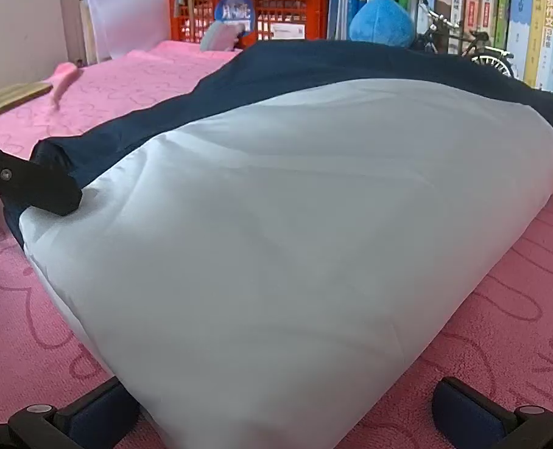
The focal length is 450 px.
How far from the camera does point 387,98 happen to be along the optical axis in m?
0.228

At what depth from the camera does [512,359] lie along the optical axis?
16.0 centimetres

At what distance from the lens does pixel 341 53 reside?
10.92 inches

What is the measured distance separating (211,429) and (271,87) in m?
0.212

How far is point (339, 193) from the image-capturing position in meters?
0.160

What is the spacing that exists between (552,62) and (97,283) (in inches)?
19.72

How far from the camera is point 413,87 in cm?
23.7

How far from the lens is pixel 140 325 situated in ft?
0.406

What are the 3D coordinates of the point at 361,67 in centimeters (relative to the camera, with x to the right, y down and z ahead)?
(5.1, -9.7, 26.6)

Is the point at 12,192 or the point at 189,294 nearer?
the point at 189,294

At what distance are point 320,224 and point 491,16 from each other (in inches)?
17.86

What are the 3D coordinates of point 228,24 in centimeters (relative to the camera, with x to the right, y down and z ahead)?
(-7.8, -32.2, 68.2)

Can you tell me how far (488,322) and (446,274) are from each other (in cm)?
5.6

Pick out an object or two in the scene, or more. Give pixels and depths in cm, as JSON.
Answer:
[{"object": "small model bicycle", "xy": [467, 40], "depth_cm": 47.4}, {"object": "blue plush", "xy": [382, 22], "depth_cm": 47.9}, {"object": "red crate", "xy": [260, 0], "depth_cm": 62.4}]

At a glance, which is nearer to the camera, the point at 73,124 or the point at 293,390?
the point at 293,390

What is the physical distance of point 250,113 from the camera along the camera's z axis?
216 mm

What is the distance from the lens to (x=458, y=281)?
0.147m

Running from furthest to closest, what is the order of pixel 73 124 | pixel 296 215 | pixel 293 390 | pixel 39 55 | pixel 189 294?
pixel 39 55 > pixel 73 124 > pixel 296 215 > pixel 189 294 > pixel 293 390
